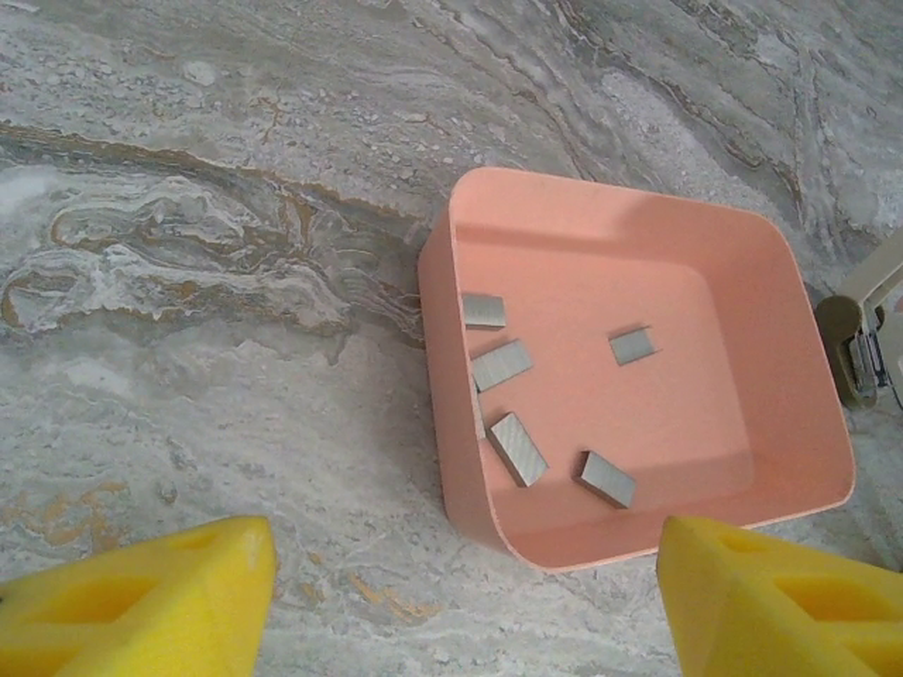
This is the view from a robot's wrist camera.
Determine the left-right offset of the pink tray located at (677,284) from the fingertips. (Unit: cm) No need to be exact. Spell it out.
Right by eleven centimetres
How far are the pincers' tips from the stapler located at (855,344)? (Unit: cm) No need to be exact. Spell it out.
Thirty-two centimetres
if the hand moves 10 centimetres straight ahead, does it still fall short of the pink tray located at (677,284)
Yes
